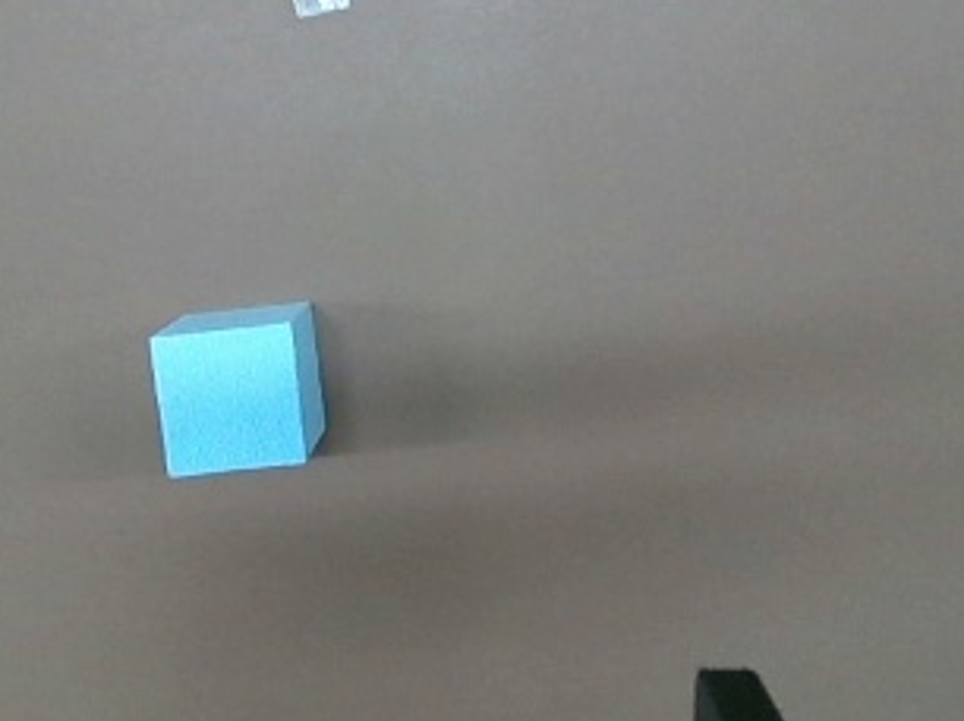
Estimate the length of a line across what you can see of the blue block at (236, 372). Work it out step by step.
Real size ≈ 6.3 cm
Opposite edges: (230, 313), (247, 467)
Apparent size = sqrt((247 - 230)^2 + (467 - 313)^2) = 155 px
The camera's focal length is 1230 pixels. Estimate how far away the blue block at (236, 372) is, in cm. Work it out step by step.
Depth = focal length * real size / apparent size = 1230 * 6.3 / 155 = 50.0 cm
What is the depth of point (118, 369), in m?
0.564
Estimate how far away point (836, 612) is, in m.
0.558
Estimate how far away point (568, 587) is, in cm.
56.3
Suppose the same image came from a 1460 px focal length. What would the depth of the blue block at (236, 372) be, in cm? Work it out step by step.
Depth = focal length * real size / apparent size = 1460 * 6.3 / 155 = 59.3 cm
